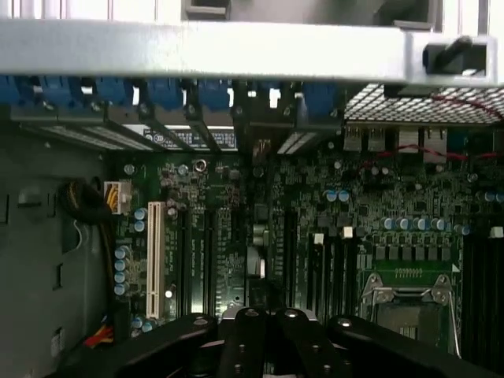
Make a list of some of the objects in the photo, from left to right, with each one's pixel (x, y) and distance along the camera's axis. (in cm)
1. blue plastic slot clip: [64, 91], 12.0 cm
2. black cable bundle: [81, 201], 18.3 cm
3. blue plastic slot clip: [116, 91], 12.1 cm
4. blue cylindrical capacitor: [138, 225], 23.4 cm
5. blue cylindrical capacitor: [141, 213], 23.4 cm
6. white PCI slot: [155, 290], 23.0 cm
7. blue plastic slot clip: [167, 94], 12.1 cm
8. black memory slot: [183, 298], 24.0 cm
9. black memory slot: [209, 284], 24.1 cm
10. blue plastic slot clip: [213, 94], 12.3 cm
11. black memory slot: [290, 217], 24.2 cm
12. blue plastic slot clip: [319, 98], 12.5 cm
13. black memory slot: [338, 269], 24.2 cm
14. blue cylindrical capacitor: [343, 196], 23.7 cm
15. black memory slot: [351, 246], 24.1 cm
16. green computer motherboard: [380, 241], 24.4 cm
17. blue cylindrical capacitor: [386, 223], 23.7 cm
18. blue cylindrical capacitor: [419, 224], 23.6 cm

